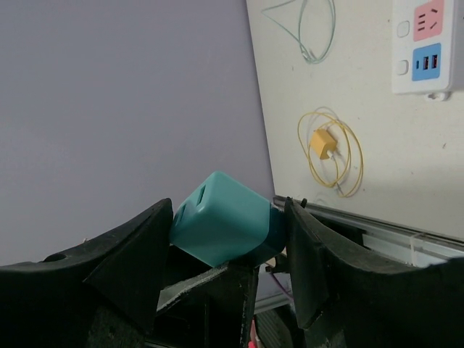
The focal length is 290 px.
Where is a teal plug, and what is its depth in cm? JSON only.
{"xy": [225, 224], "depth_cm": 11.9}
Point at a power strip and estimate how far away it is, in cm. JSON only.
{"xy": [428, 34], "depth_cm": 29.4}
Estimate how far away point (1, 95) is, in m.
0.687
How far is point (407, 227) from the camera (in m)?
0.400
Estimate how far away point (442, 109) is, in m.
0.323
